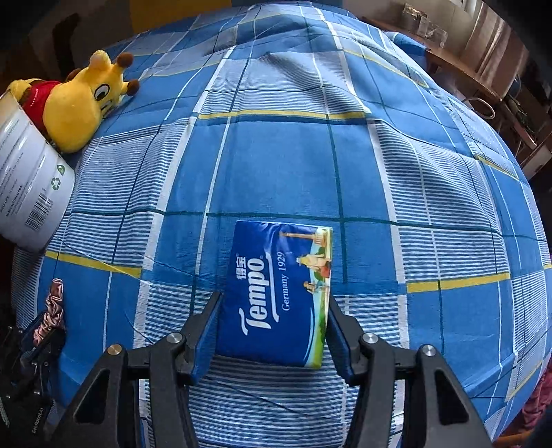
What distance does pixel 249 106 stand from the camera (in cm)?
18.0

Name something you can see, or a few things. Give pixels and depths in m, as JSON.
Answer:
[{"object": "blue tissue pack", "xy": [279, 296], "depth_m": 0.098}]

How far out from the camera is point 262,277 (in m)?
0.10

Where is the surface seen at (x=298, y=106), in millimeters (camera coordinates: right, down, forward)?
(27, -133, 178)

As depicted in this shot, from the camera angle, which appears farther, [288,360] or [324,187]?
[324,187]

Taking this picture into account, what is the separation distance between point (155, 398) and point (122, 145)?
23.8cm

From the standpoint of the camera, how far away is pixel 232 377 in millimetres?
103

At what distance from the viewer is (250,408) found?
9.5 cm

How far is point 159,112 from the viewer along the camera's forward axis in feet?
0.62

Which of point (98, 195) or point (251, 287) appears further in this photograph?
point (98, 195)

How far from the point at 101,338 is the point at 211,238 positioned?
0.12 meters

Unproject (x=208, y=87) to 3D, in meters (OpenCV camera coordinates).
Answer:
(-0.075, -0.183, 0.196)

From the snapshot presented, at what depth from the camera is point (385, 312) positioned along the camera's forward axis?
115 mm

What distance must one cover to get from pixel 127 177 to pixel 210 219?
10.3 cm

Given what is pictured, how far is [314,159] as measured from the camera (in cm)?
15.5

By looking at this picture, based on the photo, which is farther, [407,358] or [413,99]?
[413,99]

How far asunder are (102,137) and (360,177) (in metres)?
0.30

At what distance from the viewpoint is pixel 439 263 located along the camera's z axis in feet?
0.41
